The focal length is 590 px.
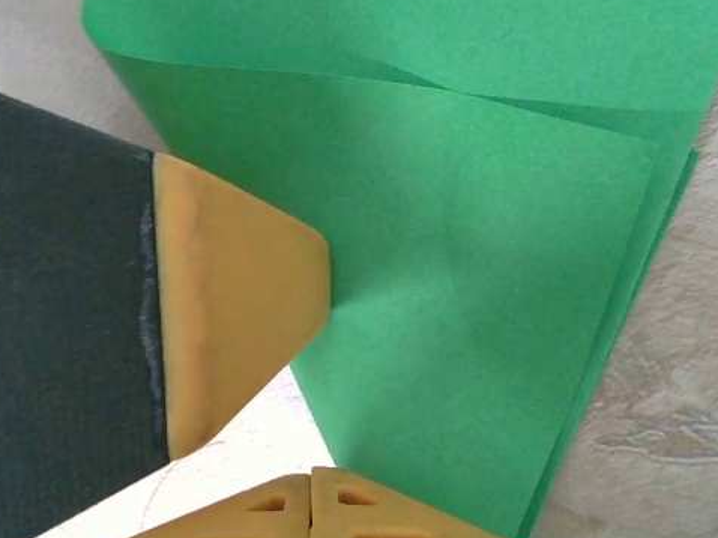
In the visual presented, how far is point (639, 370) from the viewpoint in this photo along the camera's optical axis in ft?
0.27

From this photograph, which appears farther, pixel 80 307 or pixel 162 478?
pixel 162 478

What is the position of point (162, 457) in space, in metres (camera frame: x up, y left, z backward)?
(-0.021, 0.022, -0.065)

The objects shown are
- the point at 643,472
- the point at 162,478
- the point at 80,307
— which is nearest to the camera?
the point at 80,307

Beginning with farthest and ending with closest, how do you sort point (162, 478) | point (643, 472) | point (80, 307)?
1. point (162, 478)
2. point (643, 472)
3. point (80, 307)

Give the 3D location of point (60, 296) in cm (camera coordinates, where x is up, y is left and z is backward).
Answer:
(-0.3, 3.1, -5.9)

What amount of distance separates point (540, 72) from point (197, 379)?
5.8cm

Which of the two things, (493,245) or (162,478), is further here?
(162,478)

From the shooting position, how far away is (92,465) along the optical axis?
0.06 metres

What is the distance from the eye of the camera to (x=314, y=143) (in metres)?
0.10

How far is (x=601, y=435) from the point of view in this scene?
8.5cm

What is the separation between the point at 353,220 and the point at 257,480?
0.06 metres

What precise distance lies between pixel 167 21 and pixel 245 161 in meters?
0.03

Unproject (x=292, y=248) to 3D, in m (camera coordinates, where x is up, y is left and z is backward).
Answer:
(0.003, 0.010, -0.085)

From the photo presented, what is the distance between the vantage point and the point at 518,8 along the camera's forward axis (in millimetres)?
79

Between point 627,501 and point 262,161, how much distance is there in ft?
0.25

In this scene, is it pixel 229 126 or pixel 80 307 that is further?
pixel 229 126

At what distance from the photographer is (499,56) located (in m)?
0.08

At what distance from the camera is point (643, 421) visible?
82mm

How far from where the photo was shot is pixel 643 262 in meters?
0.08

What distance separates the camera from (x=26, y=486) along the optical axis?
0.06 meters
